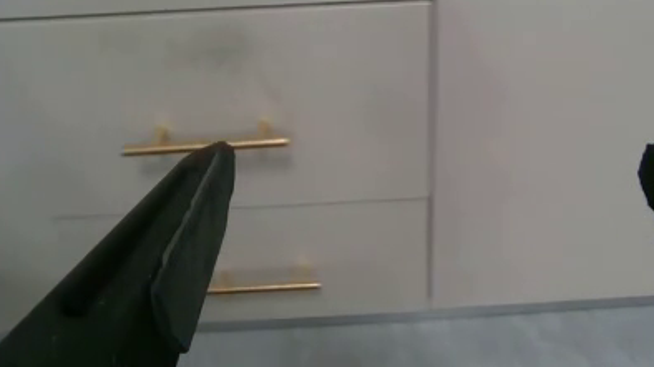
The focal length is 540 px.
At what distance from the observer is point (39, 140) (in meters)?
0.530

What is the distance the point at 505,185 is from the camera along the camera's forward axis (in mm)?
530

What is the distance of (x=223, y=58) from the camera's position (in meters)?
0.450

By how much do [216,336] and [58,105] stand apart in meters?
0.457

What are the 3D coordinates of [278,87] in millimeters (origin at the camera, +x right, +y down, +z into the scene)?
(-41, -81, 466)

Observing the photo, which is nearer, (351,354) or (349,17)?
(349,17)

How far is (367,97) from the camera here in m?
0.465

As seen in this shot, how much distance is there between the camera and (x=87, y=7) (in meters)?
0.429

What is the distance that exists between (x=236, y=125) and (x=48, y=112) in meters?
0.160

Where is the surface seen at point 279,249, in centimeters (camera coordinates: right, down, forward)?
(-5.2, 7.4, 62.2)

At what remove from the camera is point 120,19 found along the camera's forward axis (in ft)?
1.421

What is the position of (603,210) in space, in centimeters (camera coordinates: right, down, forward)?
(29.4, 2.9, 54.9)

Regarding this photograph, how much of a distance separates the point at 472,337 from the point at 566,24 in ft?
1.632

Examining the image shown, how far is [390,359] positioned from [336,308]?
0.131 metres

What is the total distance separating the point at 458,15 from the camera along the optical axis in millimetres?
405

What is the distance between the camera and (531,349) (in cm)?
73.5

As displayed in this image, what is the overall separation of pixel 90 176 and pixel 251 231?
164 millimetres

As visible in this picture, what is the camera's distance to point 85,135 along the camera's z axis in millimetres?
521

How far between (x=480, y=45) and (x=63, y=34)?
1.067ft

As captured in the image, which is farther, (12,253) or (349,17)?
(12,253)
